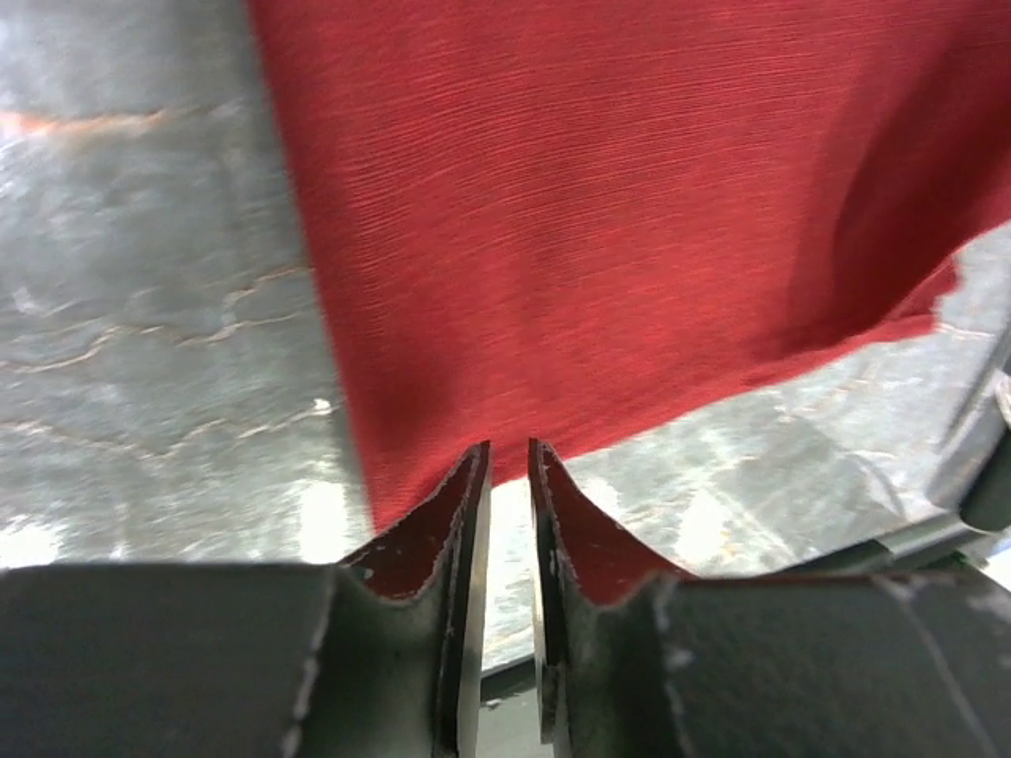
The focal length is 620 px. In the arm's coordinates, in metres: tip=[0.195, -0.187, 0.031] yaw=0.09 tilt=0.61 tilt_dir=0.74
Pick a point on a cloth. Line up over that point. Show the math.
Cloth: at (594, 220)
Spot straight below the gripper: (467, 415)
Offset right in the picture ≈ 0.037 m
Offset up in the picture ≈ 0.048 m
Picture right, in the arm's axes = (cos(yaw), sin(yaw)) = (cos(0.09), sin(0.09)) = (0.996, 0.090)
Picture up, in the arm's axes = (-sin(yaw), cos(yaw)) = (-0.090, 0.996)
Move = offset right × picture right + offset up × picture up = 0.037 × (0.996, 0.090) + 0.048 × (-0.090, 0.996) = (0.033, 0.051) m
Target = tip + move = (0.195, -0.187) + (0.033, 0.051) = (0.228, -0.136) m
Distance to move = √(0.033² + 0.051²) = 0.061 m
Lined up already (within 0.02 m)? 0.061 ≥ 0.02, so no
